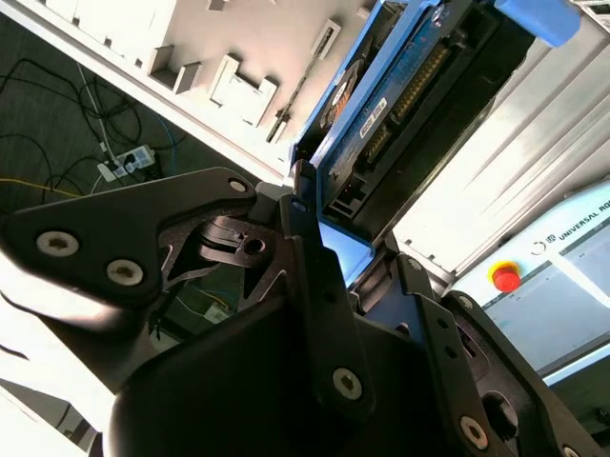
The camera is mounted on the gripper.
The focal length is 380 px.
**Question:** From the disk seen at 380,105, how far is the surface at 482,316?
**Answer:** 7.8 centimeters

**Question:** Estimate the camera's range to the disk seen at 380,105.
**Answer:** 13.3 centimeters

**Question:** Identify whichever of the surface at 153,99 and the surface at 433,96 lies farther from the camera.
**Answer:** the surface at 153,99

